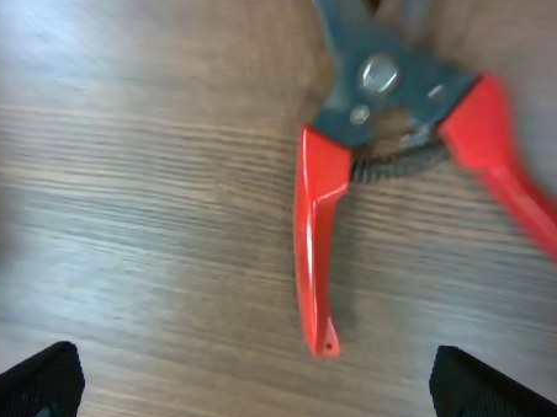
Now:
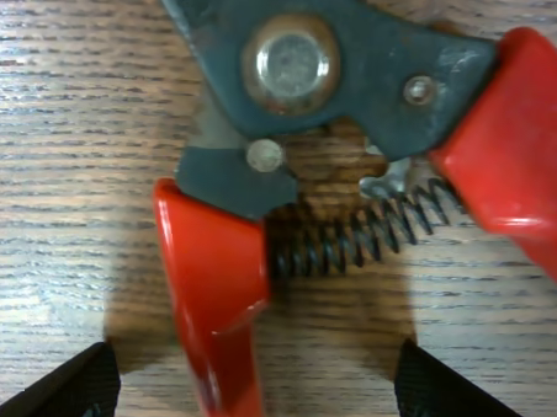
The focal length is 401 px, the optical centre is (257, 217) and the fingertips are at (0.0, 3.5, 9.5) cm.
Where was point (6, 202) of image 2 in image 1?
[213, 127]
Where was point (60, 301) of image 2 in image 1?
[225, 189]
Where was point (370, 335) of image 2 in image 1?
[395, 234]
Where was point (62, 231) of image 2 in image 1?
[237, 148]
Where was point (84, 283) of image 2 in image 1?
[241, 179]
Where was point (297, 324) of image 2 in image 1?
[355, 220]
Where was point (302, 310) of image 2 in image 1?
[359, 213]
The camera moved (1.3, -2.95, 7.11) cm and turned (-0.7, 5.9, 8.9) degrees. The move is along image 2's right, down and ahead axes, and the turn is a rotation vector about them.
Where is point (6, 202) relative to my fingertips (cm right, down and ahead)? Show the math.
Same point in image 1: (213, 127)
Lens distortion: small
Without the rotation = (213, 127) rotated by (0.7, -5.9, -8.9) degrees = (156, 131)
Shift in x = 156 − 6 = 150 px
Pixels from centre = 156 − 257 = -101 px
Depth = (focal length × move right − pixels from centre × move ahead) / shift = (401 × 1.3 − (-101) × 7.11) / 150 = (521.3 − (-718.11)) / 150 = 1239.41 / 150 = 8.3 cm
Right of the camera = (x − centre x) × depth / focal length = (6 − 257) × 8.3 / 401 = -5.2 cm
Down from the camera = (y − centre y) × depth / focal length = (202 − 217) × 8.3 / 401 = -0.3 cm
Offset = (right, down, depth) − fingertips = (-5.2, -0.3, 8.3) − (0.0, 3.5, 9.5) = (-5.2, -3.8, -1.2) cm
Would closing now pinch that exact spot? no
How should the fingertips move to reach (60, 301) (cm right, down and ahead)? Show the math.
Same point in image 1: (225, 189)
Lens distortion: small
Without the rotation = (225, 189) rotated by (0.7, -5.9, -8.9) degrees = (179, 192)
Shift in x = 179 − 60 = 119 px
Pixels from centre = 179 − 257 = -78 px
Depth = (focal length × move right − pixels from centre × move ahead) / shift = (401 × 1.3 − (-78) × 7.11) / 119 = (521.3 − (-554.58)) / 119 = 1075.88 / 119 = 9.0 cm
Right of the camera = (x − centre x) × depth / focal length = (60 − 257) × 9.0 / 401 = -4.4 cm
Down from the camera = (y − centre y) × depth / focal length = (301 − 217) × 9.0 / 401 = 1.9 cm
Offset = (right, down, depth) − fingertips = (-4.4, 1.9, 9.0) − (0.0, 3.5, 9.5) = (-4.4, -1.6, -0.5) cm
Would closing now pinch that exact spot? maybe
